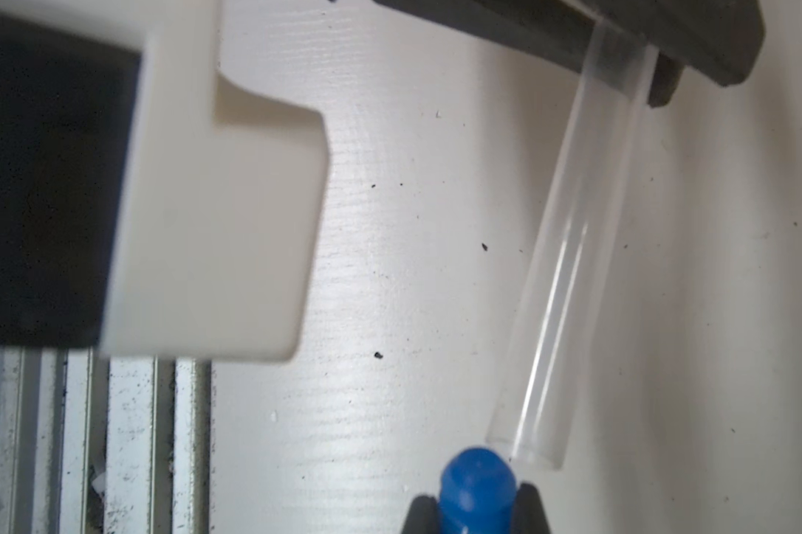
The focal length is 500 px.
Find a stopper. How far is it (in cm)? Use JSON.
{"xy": [474, 527], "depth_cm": 8.5}
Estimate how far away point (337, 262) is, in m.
0.206
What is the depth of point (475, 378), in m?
0.193
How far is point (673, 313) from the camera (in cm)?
18.8
